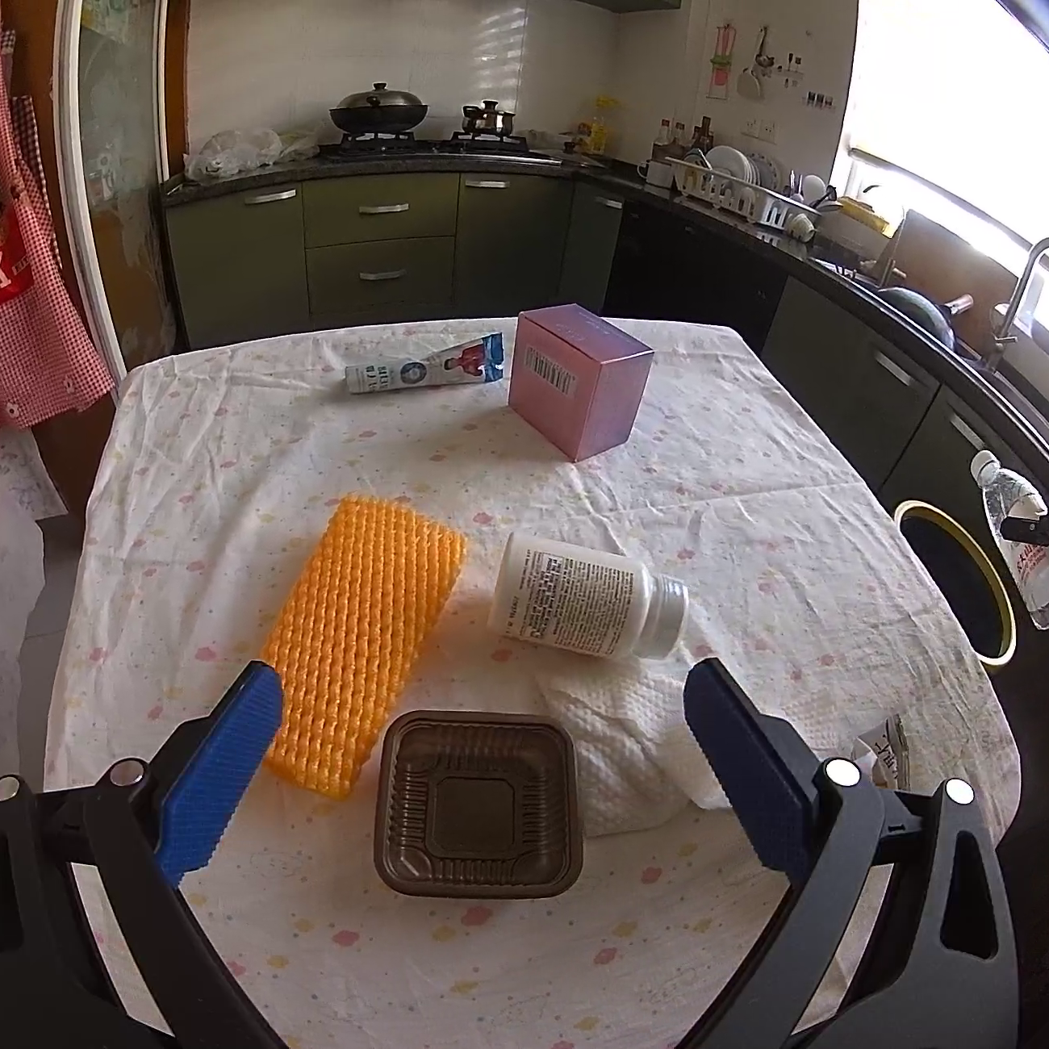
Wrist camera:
> Suppose each object is pasted where the other one was. Is the toothpaste tube now to the right or left of the crumpled white tissue?
right
> Would sliding the toothpaste tube leftward in the image start closing the horizontal gap to the crumpled white tissue?
no
> Treating the picture as a map oriented with south at the top, which is further south: the toothpaste tube or the crumpled white tissue?
the toothpaste tube
> Reading the photo row by row from the bottom, which of the white pill bottle at (583,595) or the toothpaste tube would you reach first?
the white pill bottle
> Which would a tape measure from the camera show a smaller reading for, the crumpled white tissue or the toothpaste tube?
the crumpled white tissue
